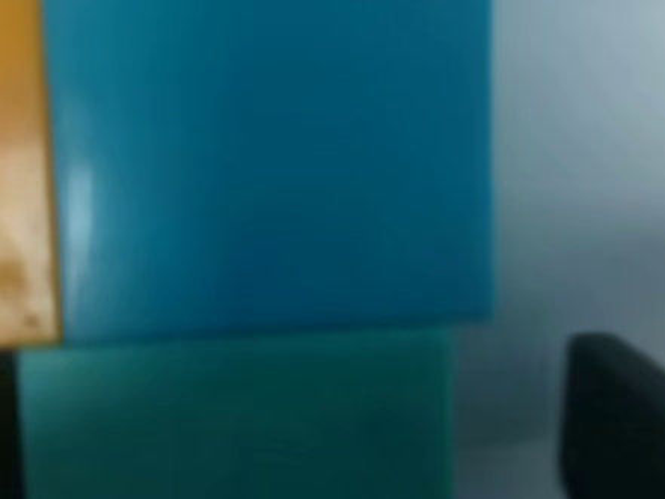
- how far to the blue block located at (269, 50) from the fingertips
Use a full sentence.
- Distance from the claw tips to the blue block located at (269, 50) is estimated at 5.5 cm.
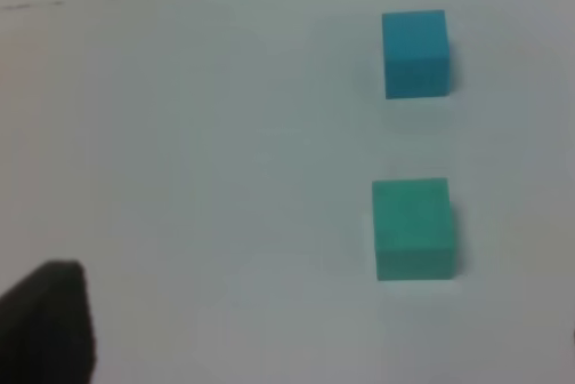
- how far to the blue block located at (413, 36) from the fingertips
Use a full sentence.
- Distance from the claw tips to the blue block located at (413, 36) is estimated at 28.1 cm.
